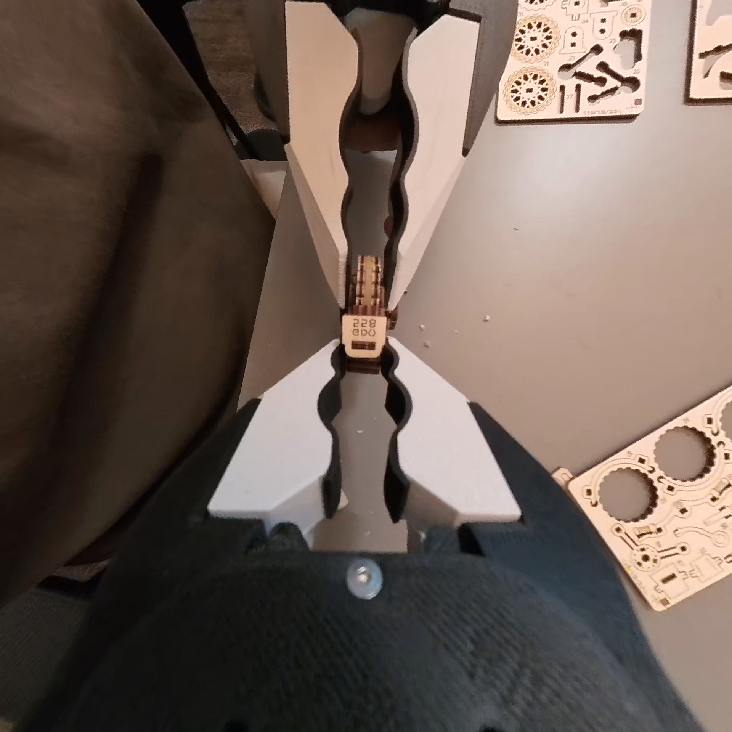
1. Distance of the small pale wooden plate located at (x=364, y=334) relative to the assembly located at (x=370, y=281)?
about 2.3 cm
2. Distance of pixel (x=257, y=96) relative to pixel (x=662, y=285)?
about 128.6 cm
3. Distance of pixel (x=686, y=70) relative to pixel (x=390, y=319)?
about 26.6 cm
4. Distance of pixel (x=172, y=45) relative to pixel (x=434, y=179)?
about 34.8 cm
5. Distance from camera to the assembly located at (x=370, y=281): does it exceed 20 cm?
no
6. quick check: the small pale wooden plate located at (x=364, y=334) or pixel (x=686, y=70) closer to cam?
the small pale wooden plate located at (x=364, y=334)
